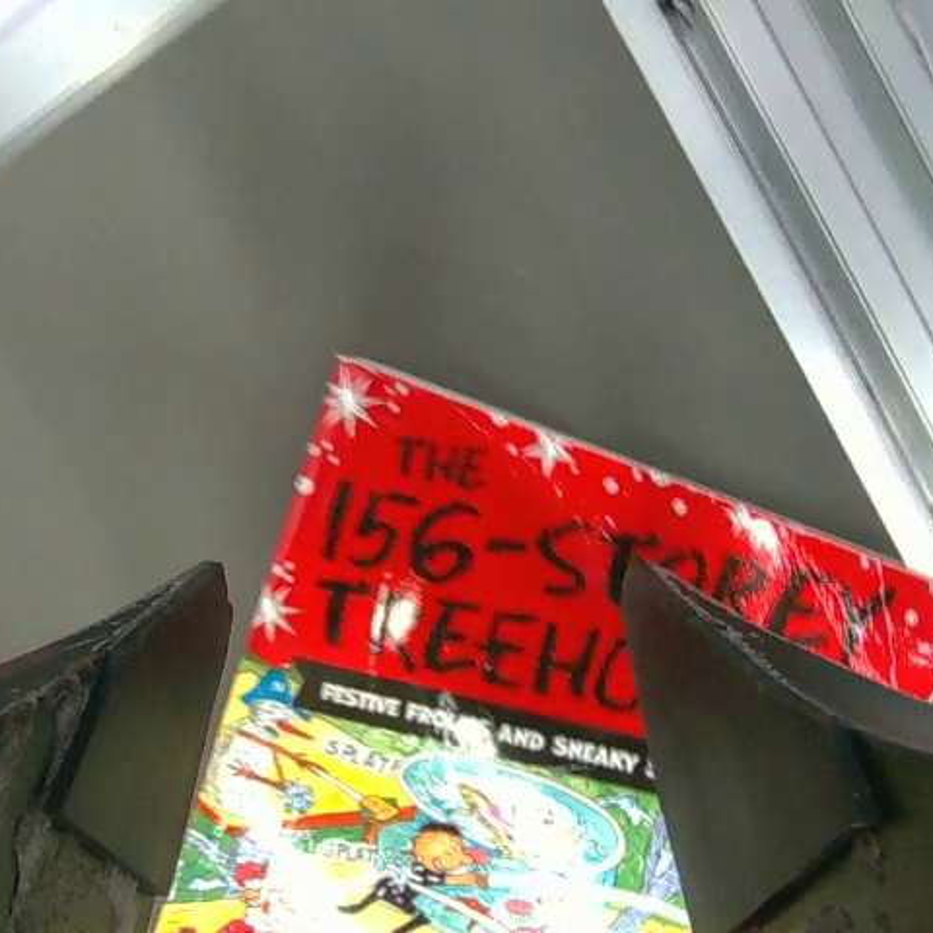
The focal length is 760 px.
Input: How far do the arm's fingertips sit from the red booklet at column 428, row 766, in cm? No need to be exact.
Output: 5 centimetres
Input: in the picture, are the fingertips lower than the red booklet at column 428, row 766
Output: no
